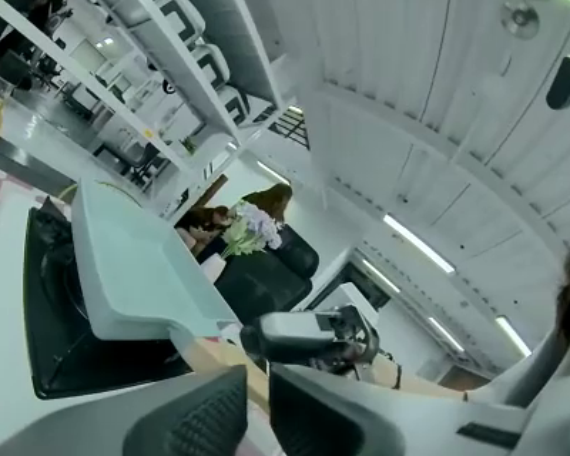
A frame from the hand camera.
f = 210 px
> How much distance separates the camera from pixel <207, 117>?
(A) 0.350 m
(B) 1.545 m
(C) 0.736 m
(B)
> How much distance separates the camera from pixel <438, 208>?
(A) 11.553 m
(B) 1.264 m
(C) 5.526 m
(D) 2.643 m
(D)
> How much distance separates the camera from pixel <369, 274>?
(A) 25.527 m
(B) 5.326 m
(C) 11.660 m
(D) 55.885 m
(B)
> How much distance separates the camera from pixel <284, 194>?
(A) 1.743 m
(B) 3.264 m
(A)
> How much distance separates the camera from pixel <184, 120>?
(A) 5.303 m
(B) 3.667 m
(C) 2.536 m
(B)
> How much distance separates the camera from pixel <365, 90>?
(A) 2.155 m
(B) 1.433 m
(A)
